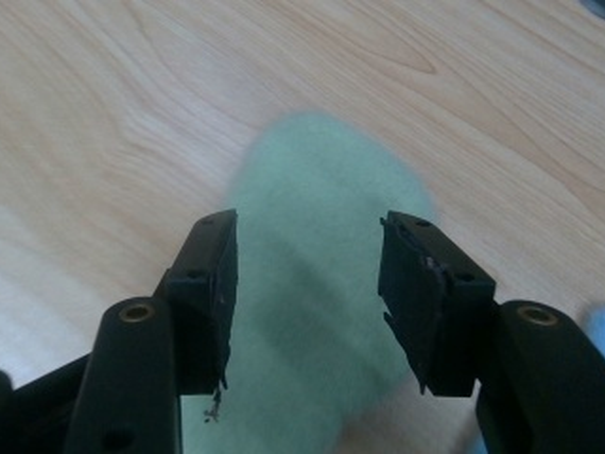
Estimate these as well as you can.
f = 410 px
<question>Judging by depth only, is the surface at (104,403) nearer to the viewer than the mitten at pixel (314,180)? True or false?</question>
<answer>True</answer>
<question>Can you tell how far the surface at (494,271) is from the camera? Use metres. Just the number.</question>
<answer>0.153</answer>
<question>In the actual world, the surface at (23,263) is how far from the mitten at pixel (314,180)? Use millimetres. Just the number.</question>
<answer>106</answer>
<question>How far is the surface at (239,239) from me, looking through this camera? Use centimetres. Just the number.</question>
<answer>14.2</answer>
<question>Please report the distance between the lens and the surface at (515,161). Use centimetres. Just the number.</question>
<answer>17.0</answer>
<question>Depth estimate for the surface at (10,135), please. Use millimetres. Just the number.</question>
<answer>145</answer>
